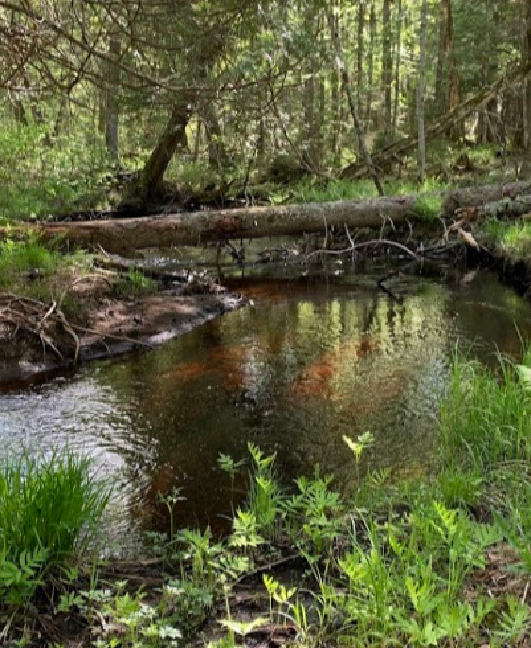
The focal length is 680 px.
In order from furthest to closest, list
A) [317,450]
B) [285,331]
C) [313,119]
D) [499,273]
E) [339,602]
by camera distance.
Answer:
1. [313,119]
2. [499,273]
3. [285,331]
4. [317,450]
5. [339,602]

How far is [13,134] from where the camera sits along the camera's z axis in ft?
51.0

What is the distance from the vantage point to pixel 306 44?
7339 millimetres

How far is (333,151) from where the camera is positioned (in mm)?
22212

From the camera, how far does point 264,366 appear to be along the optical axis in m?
7.53

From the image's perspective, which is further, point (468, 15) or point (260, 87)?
point (468, 15)

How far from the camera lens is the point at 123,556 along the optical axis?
4039mm

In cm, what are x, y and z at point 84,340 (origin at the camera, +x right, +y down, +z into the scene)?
(-216, 17, 822)

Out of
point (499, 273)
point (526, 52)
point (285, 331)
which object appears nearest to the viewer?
point (285, 331)

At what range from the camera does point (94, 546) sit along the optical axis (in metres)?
3.98

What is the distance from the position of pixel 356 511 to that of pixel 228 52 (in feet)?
17.0

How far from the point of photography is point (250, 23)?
20.3 feet

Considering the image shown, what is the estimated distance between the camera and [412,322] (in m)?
8.76

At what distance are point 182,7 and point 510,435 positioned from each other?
4.46 metres

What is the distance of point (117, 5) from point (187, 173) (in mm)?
11311

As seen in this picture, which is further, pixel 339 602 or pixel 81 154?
pixel 81 154

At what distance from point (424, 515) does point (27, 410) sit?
4248 mm

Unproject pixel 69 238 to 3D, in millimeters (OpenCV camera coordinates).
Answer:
(-2834, -1252, 9821)

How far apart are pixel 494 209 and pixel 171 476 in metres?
8.50

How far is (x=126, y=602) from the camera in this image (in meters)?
2.95

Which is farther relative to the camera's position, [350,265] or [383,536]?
[350,265]

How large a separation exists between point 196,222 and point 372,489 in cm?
677

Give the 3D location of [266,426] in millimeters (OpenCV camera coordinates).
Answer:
(12, 852, 5967)
